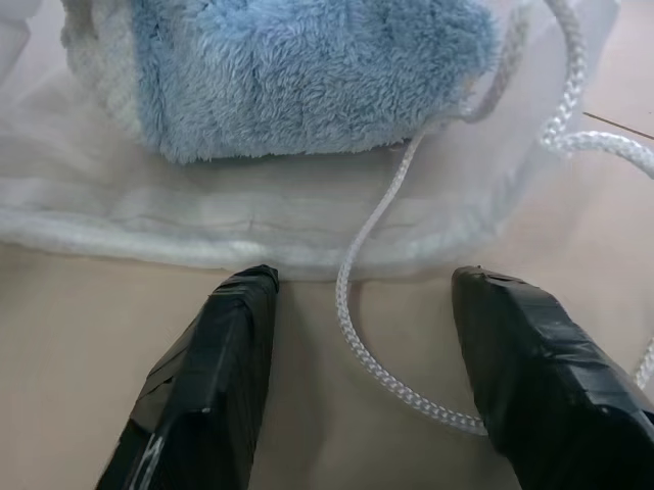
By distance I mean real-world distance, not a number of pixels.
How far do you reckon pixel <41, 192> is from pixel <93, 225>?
roughly 0.8 inches
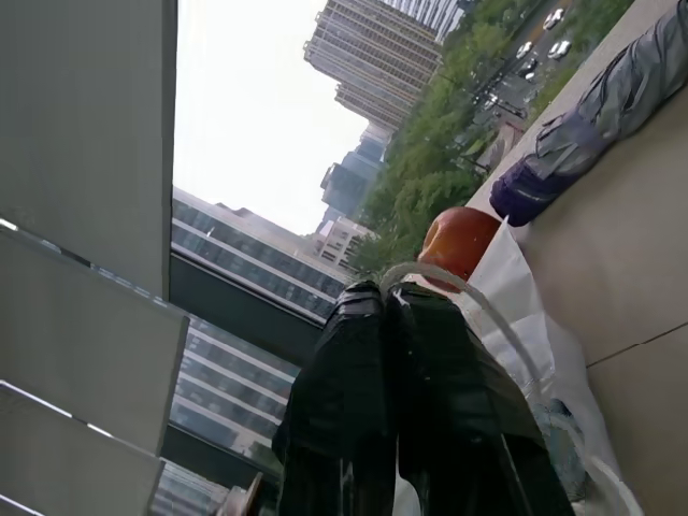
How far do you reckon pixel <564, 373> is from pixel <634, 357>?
roughly 1.3 inches
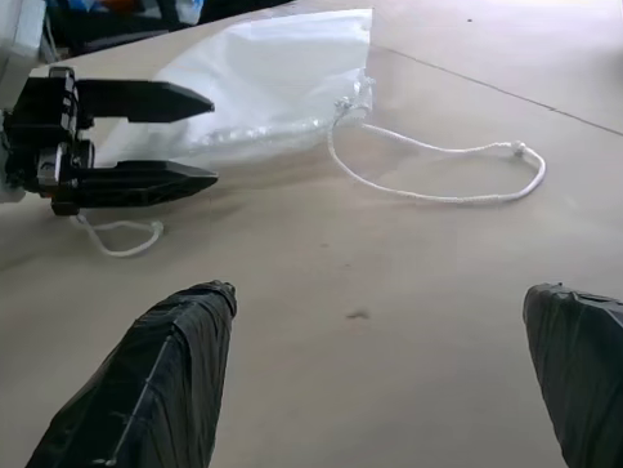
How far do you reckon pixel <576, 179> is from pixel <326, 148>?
roughly 5.7 inches
